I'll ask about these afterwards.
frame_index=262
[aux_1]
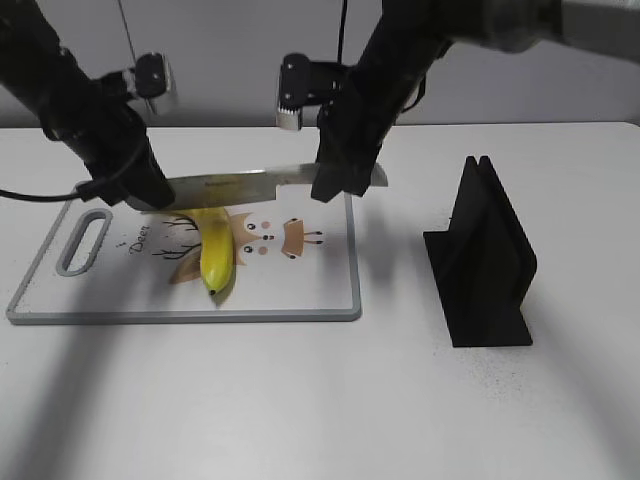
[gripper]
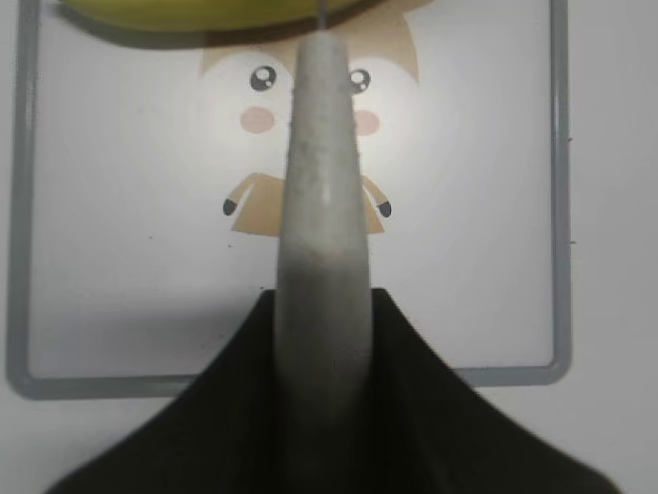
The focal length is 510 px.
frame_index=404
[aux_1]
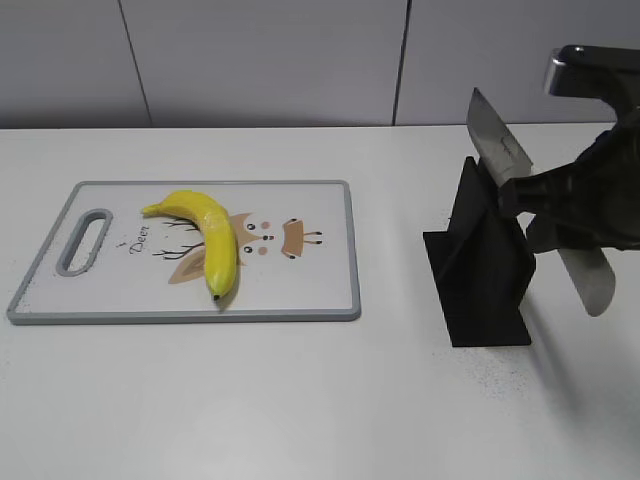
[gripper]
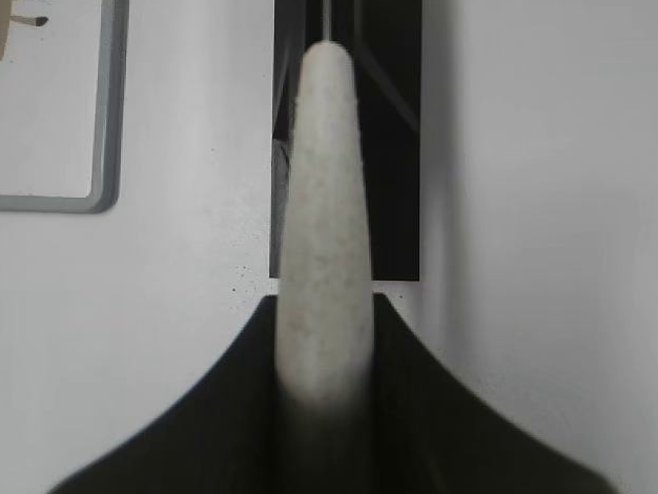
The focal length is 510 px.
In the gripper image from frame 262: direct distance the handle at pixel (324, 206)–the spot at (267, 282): 12.3cm.
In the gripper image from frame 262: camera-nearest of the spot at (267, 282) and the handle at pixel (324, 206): The handle at pixel (324, 206).
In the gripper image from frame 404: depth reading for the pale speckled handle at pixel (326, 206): 9.2cm.
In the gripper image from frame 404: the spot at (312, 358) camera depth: 8.7cm.
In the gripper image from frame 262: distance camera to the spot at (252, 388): 8.1cm.
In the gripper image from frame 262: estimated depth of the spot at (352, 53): 20.9cm.
